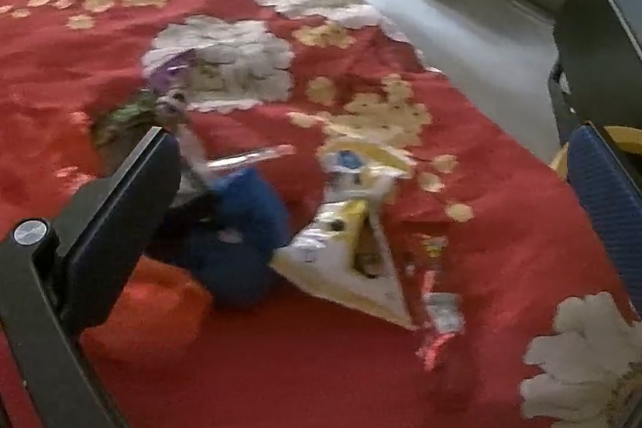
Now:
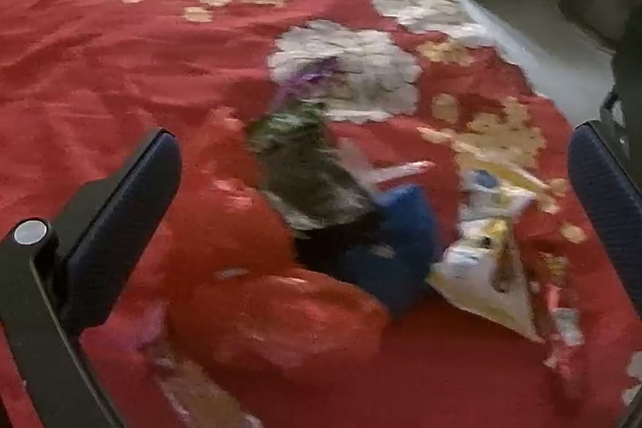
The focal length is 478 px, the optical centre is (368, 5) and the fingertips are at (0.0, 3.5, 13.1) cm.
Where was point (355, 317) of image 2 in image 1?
[175, 304]
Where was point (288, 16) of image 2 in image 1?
[166, 15]
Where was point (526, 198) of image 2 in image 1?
[392, 177]
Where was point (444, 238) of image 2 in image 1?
[295, 222]
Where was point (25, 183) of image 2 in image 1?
out of view
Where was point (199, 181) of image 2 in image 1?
[44, 172]
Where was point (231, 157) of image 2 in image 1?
[77, 149]
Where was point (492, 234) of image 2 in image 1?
[347, 215]
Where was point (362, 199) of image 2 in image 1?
[196, 183]
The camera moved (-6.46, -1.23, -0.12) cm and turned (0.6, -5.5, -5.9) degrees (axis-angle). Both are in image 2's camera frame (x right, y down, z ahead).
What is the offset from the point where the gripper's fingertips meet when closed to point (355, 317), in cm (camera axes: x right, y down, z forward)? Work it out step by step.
Match in image 1: (175, 304)
Lens distortion: too large to triangulate
Depth by eye ≈ 14.8 cm
Right of the camera ≈ -0.5 cm
Down from the camera ≈ 11.5 cm
From the fingertips = (right, down, depth) − fingertips = (-0.5, 11.5, 14.8) − (0.0, 3.5, 13.1) = (-0.5, 8.0, 1.7) cm
Between the fingers? no
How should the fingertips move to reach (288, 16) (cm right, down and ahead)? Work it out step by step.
Match in image 1: (166, 15)
Lens distortion: too large to triangulate
Depth by eye ≈ 37.9 cm
Right of the camera = (x − centre x) × depth / focal length = (288 − 368) × 37.9 / 478 = -6.3 cm
Down from the camera = (y − centre y) × depth / focal length = (16 − 5) × 37.9 / 478 = 0.9 cm
From the fingertips = (right, down, depth) − fingertips = (-6.3, 0.9, 37.9) − (0.0, 3.5, 13.1) = (-6.3, -2.6, 24.8) cm
Between the fingers? no
